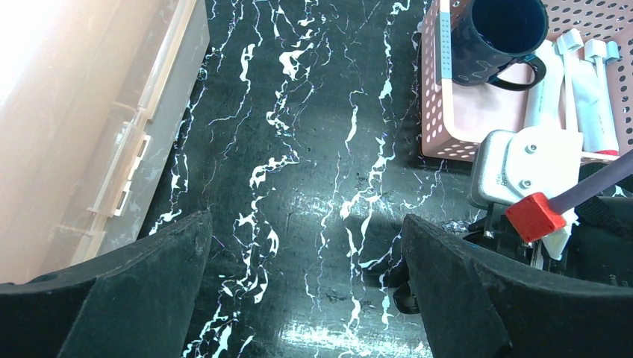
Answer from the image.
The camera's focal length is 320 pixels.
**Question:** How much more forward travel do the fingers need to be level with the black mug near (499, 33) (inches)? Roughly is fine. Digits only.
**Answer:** 13

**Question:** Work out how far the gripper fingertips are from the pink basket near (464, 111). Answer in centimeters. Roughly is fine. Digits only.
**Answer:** 35

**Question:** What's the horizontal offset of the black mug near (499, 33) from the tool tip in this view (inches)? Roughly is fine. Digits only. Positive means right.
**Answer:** 9

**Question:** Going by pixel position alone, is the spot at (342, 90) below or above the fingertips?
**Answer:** above

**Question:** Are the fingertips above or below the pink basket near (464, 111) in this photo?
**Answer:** below

